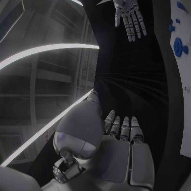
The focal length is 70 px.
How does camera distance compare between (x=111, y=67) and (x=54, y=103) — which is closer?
(x=111, y=67)

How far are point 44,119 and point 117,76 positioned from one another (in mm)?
2278

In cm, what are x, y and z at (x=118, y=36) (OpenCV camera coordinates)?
(41.3, -85.9, 100.6)

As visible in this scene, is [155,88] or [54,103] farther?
[54,103]

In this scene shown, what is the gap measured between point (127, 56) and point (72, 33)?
6.648 ft

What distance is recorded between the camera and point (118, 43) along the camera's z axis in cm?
111.0

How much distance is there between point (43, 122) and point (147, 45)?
2987mm

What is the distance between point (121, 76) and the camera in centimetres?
102.4

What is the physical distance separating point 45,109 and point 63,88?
30.90 inches

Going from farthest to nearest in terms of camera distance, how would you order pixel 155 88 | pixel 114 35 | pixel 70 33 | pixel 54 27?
pixel 70 33, pixel 54 27, pixel 114 35, pixel 155 88

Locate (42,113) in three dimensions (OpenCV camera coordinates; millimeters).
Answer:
(-1639, 447, 1694)

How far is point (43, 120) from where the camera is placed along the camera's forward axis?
5.674 ft

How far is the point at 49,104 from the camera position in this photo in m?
1.829

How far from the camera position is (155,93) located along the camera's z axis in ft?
2.069

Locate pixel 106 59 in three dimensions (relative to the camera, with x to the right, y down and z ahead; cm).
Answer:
(21.4, -58.7, 128.9)

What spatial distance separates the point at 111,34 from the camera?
3.423 ft

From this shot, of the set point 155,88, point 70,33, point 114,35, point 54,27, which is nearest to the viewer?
point 155,88

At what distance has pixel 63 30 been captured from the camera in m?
1.660

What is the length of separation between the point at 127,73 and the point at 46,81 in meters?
2.053

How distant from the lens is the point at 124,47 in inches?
41.08

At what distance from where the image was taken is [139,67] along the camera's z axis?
2.869ft

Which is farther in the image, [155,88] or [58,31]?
[58,31]

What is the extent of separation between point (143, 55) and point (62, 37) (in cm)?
225.8
